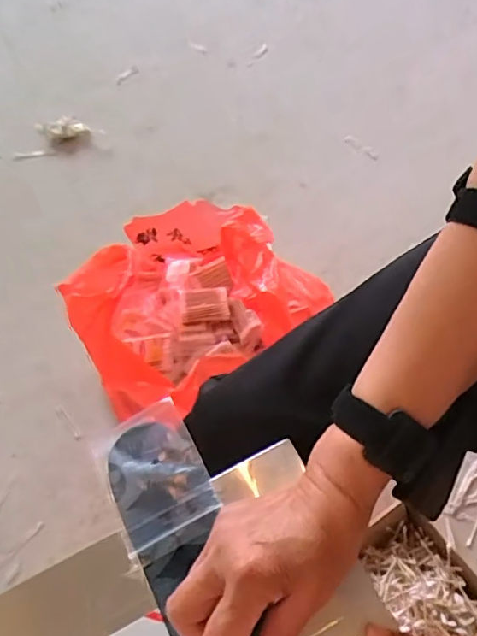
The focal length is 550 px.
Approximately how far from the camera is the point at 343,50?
1.258 m

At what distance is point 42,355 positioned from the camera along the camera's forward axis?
96.6cm

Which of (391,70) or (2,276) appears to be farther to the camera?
(391,70)

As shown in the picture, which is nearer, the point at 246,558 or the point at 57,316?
the point at 246,558

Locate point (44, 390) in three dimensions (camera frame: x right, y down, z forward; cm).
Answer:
(-31.4, 12.1, 93.6)

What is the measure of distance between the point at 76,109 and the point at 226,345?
834 millimetres

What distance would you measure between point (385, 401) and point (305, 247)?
747 mm

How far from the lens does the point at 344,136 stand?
1140 mm

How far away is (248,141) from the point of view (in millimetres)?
1142

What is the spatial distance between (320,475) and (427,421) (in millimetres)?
71

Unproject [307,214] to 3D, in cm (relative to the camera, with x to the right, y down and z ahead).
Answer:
(13.8, -20.3, 108.1)

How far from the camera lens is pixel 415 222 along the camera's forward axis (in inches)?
40.37

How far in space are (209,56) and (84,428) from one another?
35.85 inches

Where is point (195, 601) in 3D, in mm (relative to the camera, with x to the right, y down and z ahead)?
(-23, 157, 299)

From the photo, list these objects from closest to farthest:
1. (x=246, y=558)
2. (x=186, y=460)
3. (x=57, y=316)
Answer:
1. (x=246, y=558)
2. (x=186, y=460)
3. (x=57, y=316)

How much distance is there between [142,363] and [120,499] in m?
0.300

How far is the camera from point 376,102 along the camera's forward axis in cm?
120.6

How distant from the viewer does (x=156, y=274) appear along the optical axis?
931 millimetres

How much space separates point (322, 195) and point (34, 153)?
62.6 centimetres

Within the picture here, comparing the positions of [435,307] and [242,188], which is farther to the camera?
[242,188]

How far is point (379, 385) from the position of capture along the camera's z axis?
1.006 ft

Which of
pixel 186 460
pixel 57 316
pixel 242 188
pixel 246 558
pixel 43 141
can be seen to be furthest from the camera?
pixel 43 141

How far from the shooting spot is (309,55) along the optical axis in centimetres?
124.3
